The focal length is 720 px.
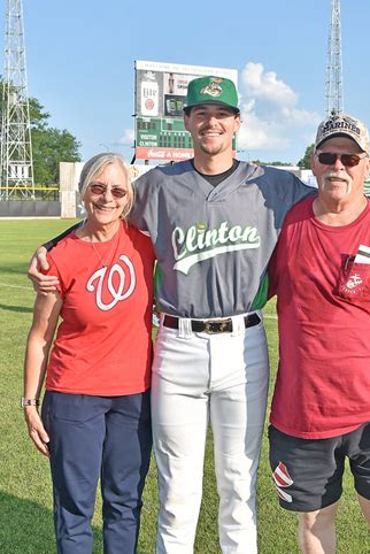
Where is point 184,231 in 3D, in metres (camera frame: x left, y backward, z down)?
(0.00, -2.94, -0.18)

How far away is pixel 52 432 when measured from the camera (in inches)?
116

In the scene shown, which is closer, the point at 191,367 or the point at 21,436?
the point at 191,367

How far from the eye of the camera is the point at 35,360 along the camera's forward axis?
9.88 ft

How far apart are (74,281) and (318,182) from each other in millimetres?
1035

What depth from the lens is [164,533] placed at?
10.0 feet

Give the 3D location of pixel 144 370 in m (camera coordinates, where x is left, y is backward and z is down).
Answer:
(0.17, -3.01, 0.39)

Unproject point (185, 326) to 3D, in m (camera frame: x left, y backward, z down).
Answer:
(0.00, -2.96, 0.20)

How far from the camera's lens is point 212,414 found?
3041 millimetres

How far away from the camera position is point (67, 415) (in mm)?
2909

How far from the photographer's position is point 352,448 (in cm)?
269

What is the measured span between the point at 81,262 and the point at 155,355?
50 centimetres

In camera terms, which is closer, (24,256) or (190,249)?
(190,249)

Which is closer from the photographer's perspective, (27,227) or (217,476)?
(217,476)

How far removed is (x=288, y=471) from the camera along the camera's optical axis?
2787 millimetres

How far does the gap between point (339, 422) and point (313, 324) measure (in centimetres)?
38

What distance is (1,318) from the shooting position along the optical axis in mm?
10428

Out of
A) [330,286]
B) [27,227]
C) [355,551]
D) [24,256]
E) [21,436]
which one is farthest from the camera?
[27,227]

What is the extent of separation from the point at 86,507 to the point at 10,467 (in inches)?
79.3

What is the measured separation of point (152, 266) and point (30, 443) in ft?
8.93

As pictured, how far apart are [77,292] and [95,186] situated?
1.40ft

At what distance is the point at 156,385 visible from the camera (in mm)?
2994

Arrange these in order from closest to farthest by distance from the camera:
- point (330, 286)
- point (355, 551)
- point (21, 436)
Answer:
point (330, 286) → point (355, 551) → point (21, 436)
